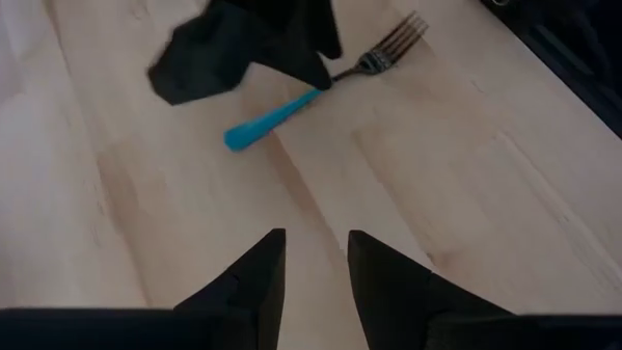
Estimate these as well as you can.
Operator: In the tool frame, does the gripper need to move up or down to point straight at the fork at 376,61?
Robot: Up.
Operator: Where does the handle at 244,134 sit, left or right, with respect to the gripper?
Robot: Left.
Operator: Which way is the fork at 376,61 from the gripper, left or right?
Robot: Right.
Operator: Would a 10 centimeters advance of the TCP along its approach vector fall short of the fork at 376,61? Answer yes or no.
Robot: Yes.
